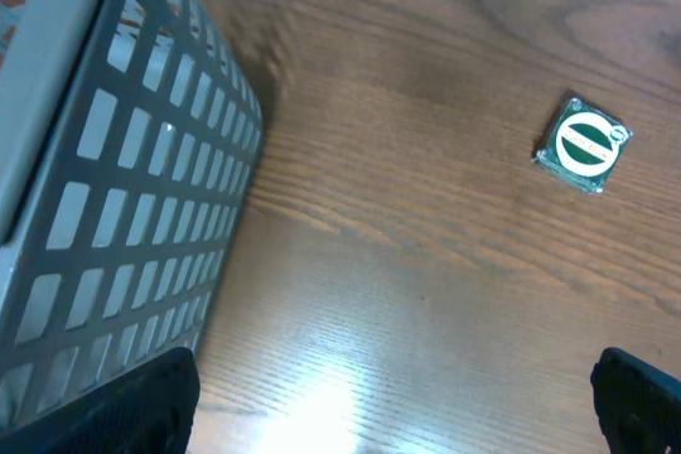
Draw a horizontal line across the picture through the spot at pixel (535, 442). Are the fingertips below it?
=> No.
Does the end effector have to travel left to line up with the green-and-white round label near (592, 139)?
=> No.
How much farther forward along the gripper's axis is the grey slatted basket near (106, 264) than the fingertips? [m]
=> Depth-wise, along the approach, the grey slatted basket near (106, 264) lies in front of the fingers by 0.089 metres.
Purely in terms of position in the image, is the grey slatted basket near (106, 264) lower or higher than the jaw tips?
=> The grey slatted basket near (106, 264) is higher in the image.
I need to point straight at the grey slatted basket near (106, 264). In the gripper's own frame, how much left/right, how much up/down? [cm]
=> The alignment correction needed for the grey slatted basket near (106, 264) in the tool frame is 13.0 centimetres to the left and 2.5 centimetres down.
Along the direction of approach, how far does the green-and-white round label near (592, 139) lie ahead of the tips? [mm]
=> Moving straight along its axis, the tool tip reaches the level of the green-and-white round label near (592, 139) after 285 millimetres.
